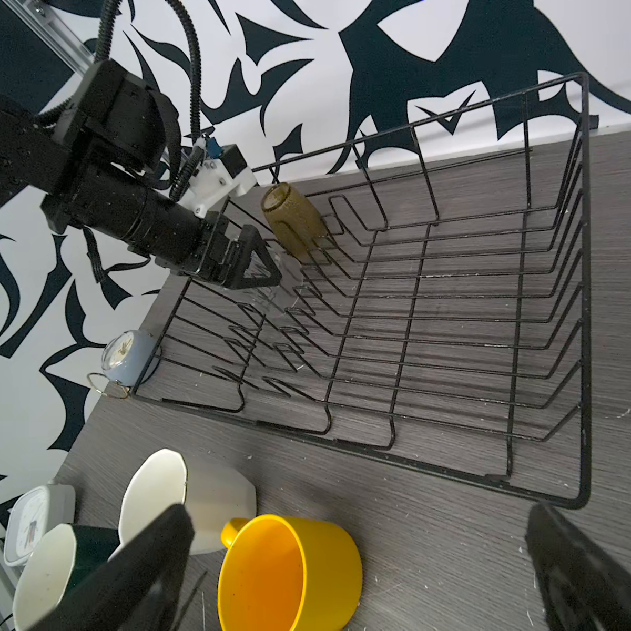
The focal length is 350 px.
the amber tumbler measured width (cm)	7
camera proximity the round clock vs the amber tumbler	amber tumbler
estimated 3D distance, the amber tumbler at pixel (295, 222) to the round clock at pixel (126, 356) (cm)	36
